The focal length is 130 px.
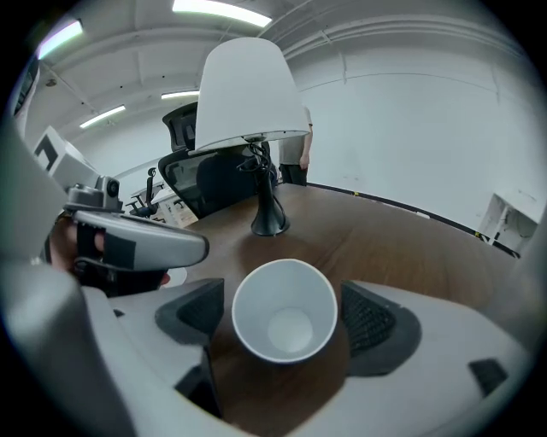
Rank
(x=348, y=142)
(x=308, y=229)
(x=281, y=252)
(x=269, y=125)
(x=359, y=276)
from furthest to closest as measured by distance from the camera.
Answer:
(x=348, y=142)
(x=308, y=229)
(x=281, y=252)
(x=359, y=276)
(x=269, y=125)

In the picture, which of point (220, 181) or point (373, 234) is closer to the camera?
point (373, 234)

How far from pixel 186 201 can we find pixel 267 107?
0.659m

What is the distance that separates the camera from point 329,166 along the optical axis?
2.354m

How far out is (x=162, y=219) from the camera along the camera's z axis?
211.6 centimetres

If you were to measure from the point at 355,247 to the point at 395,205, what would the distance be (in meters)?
2.360

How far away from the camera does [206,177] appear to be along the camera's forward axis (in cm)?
53.0

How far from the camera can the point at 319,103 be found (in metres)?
1.872

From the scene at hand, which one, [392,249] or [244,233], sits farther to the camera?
[244,233]

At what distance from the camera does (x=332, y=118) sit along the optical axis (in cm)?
185.4

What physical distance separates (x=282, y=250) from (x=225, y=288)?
4.85 inches

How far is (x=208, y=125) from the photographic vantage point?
0.457 feet

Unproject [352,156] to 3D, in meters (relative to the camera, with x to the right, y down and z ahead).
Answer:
(1.261, -1.082, 1.955)

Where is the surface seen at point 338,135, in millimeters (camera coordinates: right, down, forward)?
(1039, -1481, 1942)

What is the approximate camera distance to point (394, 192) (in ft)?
5.530

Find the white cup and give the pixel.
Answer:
(285, 311)

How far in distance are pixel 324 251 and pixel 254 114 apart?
0.797ft

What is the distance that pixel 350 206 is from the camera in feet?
1.187
